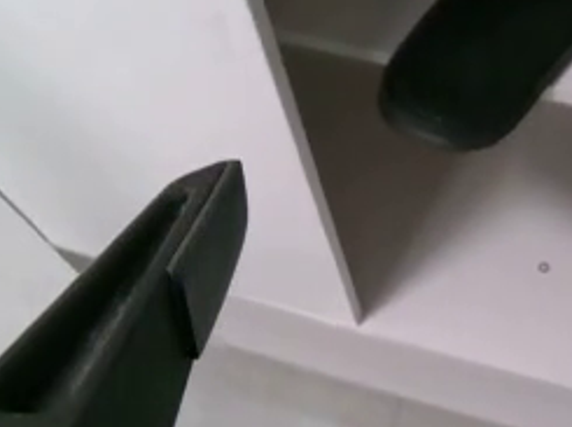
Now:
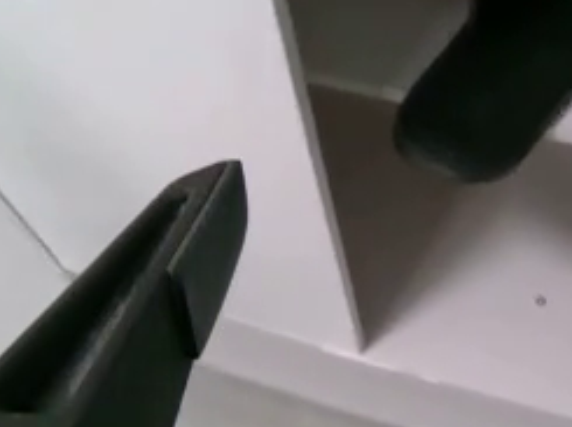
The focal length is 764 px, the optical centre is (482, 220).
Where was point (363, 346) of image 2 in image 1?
[360, 317]
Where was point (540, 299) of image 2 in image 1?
[543, 266]
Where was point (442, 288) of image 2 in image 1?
[441, 256]
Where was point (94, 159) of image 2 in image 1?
[66, 131]
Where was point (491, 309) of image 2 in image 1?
[492, 277]
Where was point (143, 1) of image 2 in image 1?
out of view
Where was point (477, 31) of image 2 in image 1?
out of view
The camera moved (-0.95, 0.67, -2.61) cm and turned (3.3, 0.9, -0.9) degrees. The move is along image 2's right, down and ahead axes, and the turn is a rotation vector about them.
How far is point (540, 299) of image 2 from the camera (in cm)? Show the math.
Match in image 1: (543, 266)
Lens distortion: small
Without the rotation = (543, 266) rotated by (-3.3, -0.9, 0.9) degrees = (530, 311)
Shift in y = 311 - 299 = 12 px
Pixels from centre = 311 - 220 = 91 px
Depth = (focal length · move down - pixels from centre · move ahead) / shift = (764 · 0.67 - 91 · (-2.61)) / 12 = (511.88 - (-237.51)) / 12 = 749.39 / 12 = 62.4 cm
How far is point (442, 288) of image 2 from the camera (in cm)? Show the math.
Match in image 1: (441, 256)
Lens distortion: small
Without the rotation = (441, 256) rotated by (-3.3, -0.9, 0.9) degrees = (428, 300)
Shift in x = 428 - 442 = -14 px
Pixels from centre = 428 - 482 = -54 px
Depth = (focal length · move right - pixels from centre · move ahead) / shift = (764 · (-0.95) - (-54) · (-2.61)) / (-14) = (-725.8 - 140.94) / (-14) = -866.74 / (-14) = 61.9 cm
